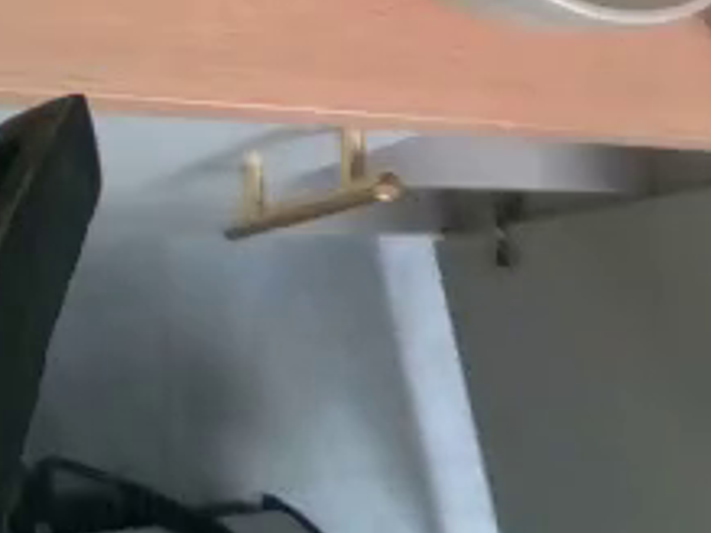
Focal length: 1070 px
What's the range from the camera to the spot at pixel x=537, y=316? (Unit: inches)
39
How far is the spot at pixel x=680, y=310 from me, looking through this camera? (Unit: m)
0.82
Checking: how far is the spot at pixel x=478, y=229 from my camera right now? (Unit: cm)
104
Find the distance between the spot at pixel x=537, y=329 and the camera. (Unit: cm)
99
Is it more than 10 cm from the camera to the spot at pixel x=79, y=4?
yep
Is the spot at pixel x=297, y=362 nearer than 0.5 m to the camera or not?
nope
